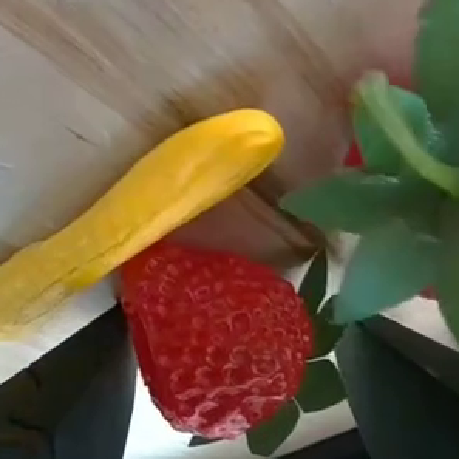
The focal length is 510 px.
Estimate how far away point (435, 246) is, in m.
0.066
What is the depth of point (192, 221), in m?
0.089
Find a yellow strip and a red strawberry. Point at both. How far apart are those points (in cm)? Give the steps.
Yellow strip: at (127, 215), depth ≈ 7.8 cm
Red strawberry: at (217, 337), depth ≈ 8.3 cm
Gap across the image ≈ 2.4 cm
Depth gap = 8.3 - 7.8 = 0.5 cm
Straight-line distance = √(gap across the image² + depth gap²) = √(2.4² + 0.5²) = 2.5 cm
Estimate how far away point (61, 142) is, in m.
0.074
